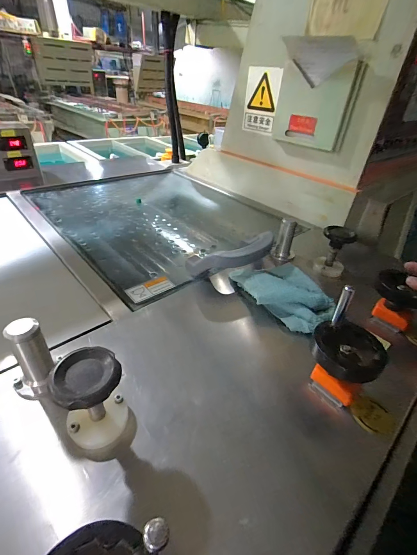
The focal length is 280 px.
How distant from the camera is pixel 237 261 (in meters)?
0.638

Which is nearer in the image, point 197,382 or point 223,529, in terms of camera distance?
point 223,529

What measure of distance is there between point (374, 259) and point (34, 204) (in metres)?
1.163

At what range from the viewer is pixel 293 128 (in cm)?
93.3

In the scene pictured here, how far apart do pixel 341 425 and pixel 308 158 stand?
843 millimetres

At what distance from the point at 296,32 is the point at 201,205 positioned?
0.598 meters

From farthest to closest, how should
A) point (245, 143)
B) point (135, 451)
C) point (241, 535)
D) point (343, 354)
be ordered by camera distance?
point (245, 143) > point (343, 354) > point (135, 451) > point (241, 535)

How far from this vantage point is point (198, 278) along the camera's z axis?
0.676 m

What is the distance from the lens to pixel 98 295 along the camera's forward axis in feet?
1.950

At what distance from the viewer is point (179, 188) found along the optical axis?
1293 millimetres

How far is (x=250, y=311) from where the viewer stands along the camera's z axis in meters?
0.613

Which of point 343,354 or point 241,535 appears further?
point 343,354

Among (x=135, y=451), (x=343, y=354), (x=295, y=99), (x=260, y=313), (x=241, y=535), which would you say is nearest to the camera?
(x=241, y=535)

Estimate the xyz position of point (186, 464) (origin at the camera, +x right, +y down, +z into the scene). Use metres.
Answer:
(-0.027, 0.228, 0.340)

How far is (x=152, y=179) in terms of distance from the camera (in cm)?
132.7

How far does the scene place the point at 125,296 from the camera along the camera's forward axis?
59.4cm

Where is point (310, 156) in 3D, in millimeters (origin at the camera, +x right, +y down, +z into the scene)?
(346, -409, 944)

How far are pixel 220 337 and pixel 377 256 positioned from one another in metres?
0.730

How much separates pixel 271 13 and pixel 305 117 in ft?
1.083

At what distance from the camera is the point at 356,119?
79.0cm

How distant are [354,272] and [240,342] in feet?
2.345

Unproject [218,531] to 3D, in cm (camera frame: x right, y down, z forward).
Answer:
(1.1, 26.4, 29.0)

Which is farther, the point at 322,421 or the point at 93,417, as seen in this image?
the point at 322,421
